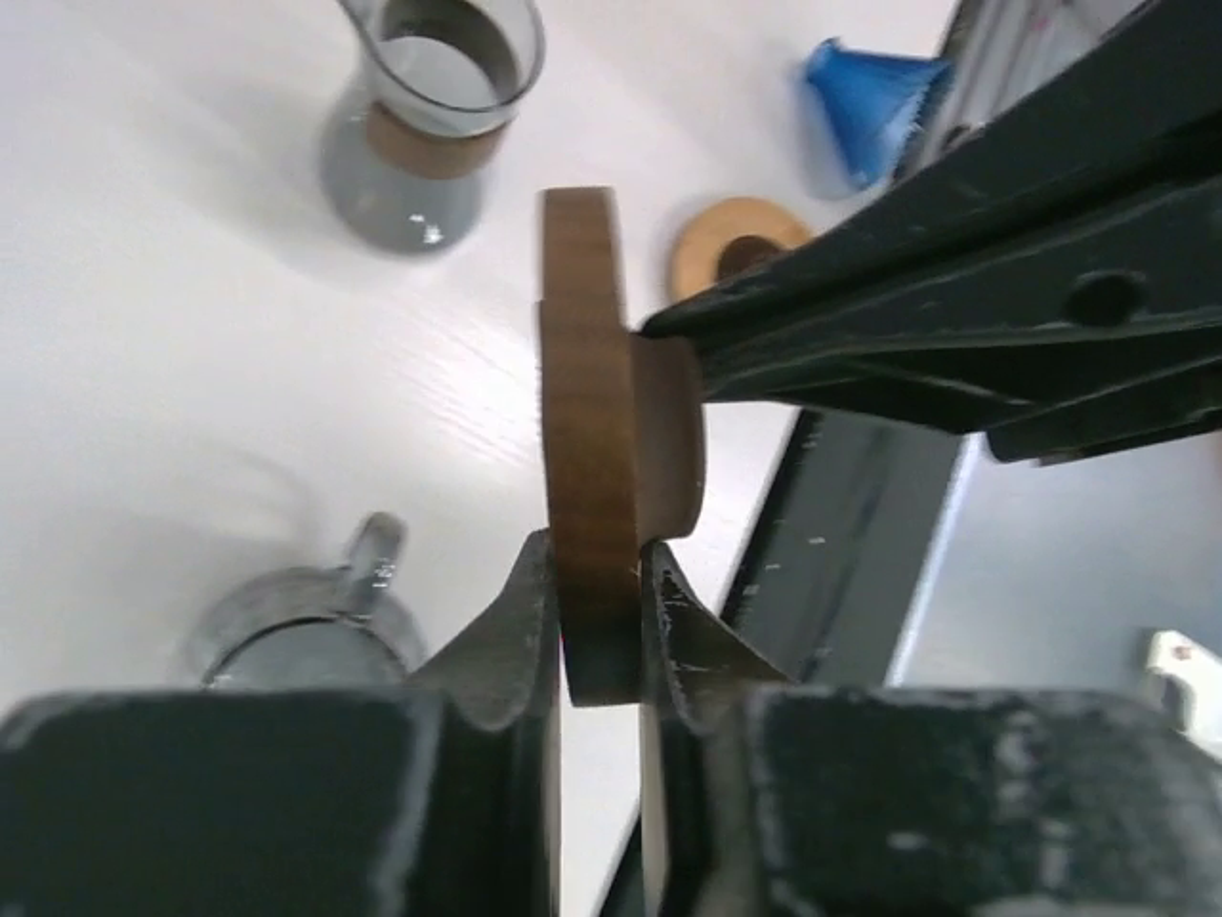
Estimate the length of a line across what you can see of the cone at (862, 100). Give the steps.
True size: about 8.3 cm
Endpoints: (806, 67), (909, 129)
Size in the image = sqrt((909 - 806)^2 + (129 - 67)^2) = 120 px
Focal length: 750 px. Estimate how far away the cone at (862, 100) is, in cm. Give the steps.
Depth = focal length * true size / size in the image = 750 * 8.3 / 120 = 51.9 cm
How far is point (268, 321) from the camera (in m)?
0.362
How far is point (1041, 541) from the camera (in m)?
0.546
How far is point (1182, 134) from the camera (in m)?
0.103
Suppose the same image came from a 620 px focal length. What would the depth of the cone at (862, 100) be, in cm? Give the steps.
Depth = focal length * true size / size in the image = 620 * 8.3 / 120 = 42.9 cm
